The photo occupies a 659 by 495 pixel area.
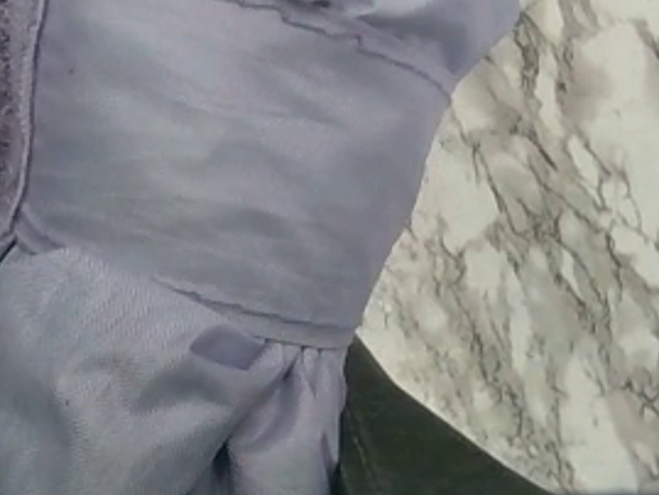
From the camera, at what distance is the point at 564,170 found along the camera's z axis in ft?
1.441

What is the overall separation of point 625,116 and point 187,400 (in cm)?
39.4

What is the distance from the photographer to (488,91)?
17.29 inches

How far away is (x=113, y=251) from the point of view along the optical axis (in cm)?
8.0

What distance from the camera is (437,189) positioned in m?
0.437

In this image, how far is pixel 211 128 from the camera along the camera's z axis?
0.261 feet

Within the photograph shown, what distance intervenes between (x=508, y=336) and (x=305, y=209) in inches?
14.27

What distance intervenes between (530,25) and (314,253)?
0.380 meters

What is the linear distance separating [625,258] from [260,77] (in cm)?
38.4

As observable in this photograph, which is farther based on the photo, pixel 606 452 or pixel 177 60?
pixel 606 452

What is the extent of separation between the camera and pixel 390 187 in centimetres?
9.0

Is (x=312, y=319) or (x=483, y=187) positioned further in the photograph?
(x=483, y=187)

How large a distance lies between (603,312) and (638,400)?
4.1 cm

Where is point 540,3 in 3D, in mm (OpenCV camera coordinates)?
(95, -111, 441)

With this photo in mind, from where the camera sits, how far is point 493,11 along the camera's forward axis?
9.4 cm

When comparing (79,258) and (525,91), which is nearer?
(79,258)

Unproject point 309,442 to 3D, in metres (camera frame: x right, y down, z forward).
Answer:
(-0.002, 0.018, 0.088)

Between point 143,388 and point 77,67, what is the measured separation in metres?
0.027

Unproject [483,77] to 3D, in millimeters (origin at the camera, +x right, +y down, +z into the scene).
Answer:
(69, -77, 439)

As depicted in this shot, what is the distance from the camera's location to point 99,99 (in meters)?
0.078

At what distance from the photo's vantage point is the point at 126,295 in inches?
3.12
